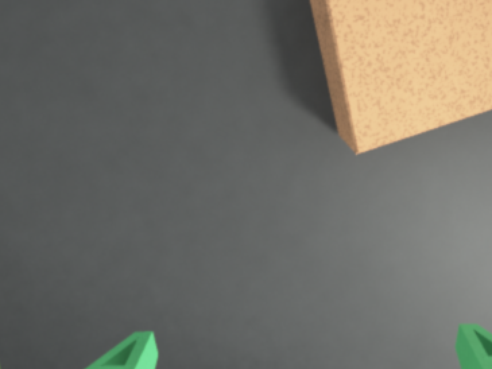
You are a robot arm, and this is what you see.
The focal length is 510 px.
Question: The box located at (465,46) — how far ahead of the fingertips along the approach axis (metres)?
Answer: 0.083

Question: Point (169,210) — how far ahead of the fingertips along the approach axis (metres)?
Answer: 0.080

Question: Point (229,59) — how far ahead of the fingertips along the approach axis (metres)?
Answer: 0.088

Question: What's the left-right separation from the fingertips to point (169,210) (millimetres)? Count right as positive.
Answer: -52

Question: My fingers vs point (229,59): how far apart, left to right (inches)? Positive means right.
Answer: -1.0

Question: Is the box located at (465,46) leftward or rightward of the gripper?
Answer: right

